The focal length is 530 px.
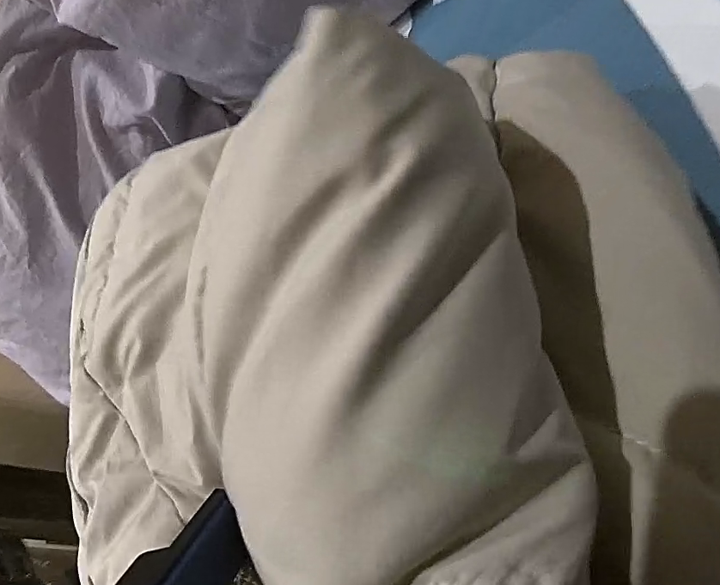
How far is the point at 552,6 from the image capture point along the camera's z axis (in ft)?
0.606

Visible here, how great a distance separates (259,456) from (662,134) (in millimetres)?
138

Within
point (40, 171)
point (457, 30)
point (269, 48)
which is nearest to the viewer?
point (457, 30)

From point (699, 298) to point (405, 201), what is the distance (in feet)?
0.174

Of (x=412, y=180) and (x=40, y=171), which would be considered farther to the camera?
(x=40, y=171)

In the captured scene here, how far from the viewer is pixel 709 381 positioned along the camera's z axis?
73 mm

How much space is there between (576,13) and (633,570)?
190 millimetres

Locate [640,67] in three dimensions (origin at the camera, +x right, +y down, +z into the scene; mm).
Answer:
(86, -76, 144)

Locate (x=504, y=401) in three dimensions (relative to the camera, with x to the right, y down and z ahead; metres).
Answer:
(0.020, 0.015, 0.070)

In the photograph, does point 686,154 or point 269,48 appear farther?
point 269,48

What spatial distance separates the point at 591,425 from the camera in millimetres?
80

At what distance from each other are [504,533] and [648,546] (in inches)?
1.07

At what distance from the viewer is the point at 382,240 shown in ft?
0.258

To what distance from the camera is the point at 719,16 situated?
12.0cm

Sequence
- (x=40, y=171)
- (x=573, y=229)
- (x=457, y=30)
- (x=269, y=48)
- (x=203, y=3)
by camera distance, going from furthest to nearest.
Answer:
(x=40, y=171), (x=269, y=48), (x=203, y=3), (x=457, y=30), (x=573, y=229)

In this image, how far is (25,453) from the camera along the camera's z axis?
1.142m

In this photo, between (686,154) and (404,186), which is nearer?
(404,186)

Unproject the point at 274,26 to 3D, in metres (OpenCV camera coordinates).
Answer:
(-0.058, -0.160, 0.290)

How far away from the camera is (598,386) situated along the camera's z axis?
8.2cm

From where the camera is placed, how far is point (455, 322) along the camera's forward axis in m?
0.075

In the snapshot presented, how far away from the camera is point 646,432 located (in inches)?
2.96

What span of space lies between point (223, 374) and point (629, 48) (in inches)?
6.26

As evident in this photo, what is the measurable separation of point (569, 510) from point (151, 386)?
10.3 centimetres
